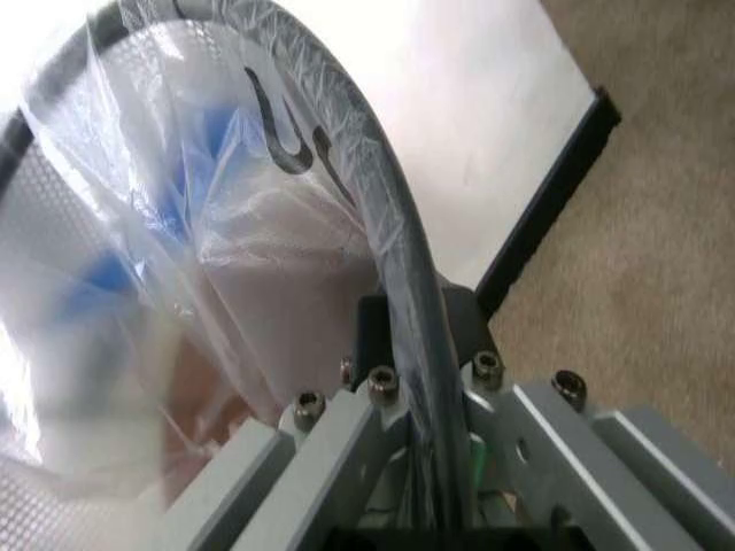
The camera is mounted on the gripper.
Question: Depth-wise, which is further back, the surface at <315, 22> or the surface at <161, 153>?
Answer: The surface at <315, 22> sits farther back.

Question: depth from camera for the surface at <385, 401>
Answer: Roughly 8.9 cm.

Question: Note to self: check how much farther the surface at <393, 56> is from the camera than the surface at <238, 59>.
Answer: The surface at <393, 56> is 31.8 cm farther back.

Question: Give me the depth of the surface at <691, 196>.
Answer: It's 42.3 cm away.

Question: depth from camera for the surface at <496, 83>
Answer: Approximately 48.6 cm.

